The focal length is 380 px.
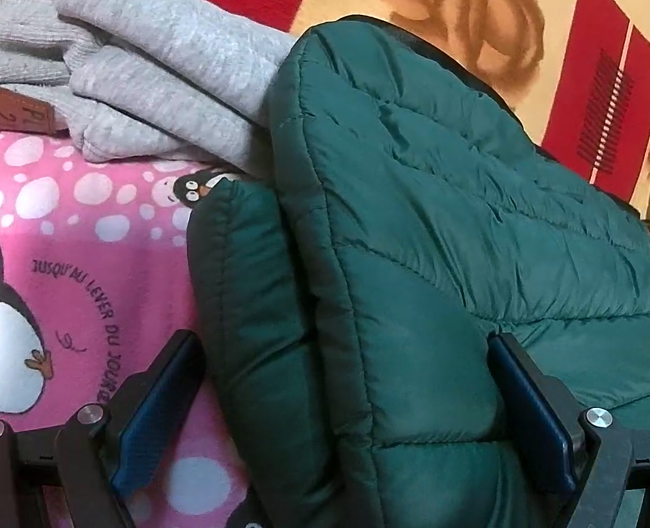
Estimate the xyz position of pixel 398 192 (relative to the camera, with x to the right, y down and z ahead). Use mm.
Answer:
(22, -22, 114)

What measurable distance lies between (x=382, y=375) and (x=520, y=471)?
1.97 inches

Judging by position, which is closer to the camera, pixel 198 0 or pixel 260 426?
pixel 260 426

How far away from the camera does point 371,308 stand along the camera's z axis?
83 millimetres

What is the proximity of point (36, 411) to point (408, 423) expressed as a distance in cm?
9.7

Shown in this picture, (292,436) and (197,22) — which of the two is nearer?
(292,436)

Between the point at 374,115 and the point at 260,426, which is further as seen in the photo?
the point at 374,115

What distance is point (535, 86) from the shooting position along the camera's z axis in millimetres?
296

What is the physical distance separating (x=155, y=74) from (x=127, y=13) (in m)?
0.029

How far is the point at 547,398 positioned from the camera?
0.078 metres

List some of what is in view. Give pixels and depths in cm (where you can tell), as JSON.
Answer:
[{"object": "gray sweater", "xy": [130, 69], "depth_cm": 12.2}, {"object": "pink penguin blanket", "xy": [6, 219]}]

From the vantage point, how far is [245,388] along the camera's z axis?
0.086m

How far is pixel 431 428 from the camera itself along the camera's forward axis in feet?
0.246

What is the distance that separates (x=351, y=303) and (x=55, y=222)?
11.2 cm

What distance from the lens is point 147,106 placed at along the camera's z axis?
131mm

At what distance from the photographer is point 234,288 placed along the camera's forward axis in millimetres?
92

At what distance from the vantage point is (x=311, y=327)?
0.089 m

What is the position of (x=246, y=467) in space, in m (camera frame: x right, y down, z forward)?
(-0.021, 0.054, 0.089)
